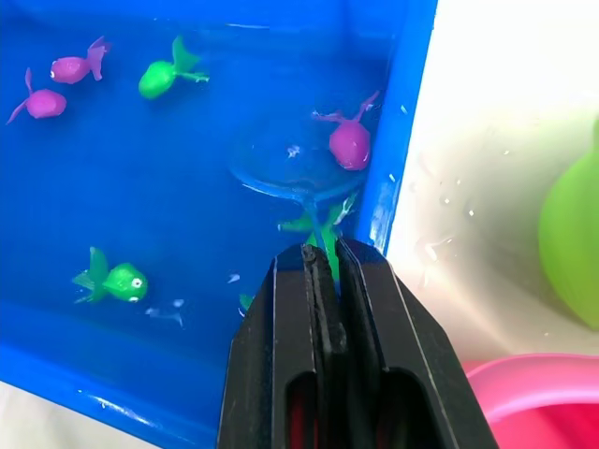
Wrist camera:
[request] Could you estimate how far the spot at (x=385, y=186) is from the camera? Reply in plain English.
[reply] 0.110 m, roughly.
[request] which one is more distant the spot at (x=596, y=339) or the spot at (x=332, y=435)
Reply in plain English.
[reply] It's the spot at (x=596, y=339).
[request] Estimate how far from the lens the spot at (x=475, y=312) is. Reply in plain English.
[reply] Close to 0.173 m.
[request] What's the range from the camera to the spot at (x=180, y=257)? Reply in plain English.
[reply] It's 0.168 m away.
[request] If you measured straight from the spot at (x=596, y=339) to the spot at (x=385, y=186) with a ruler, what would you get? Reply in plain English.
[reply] About 0.132 m.
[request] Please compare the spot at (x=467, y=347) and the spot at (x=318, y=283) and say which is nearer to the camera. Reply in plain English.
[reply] The spot at (x=318, y=283) is in front.
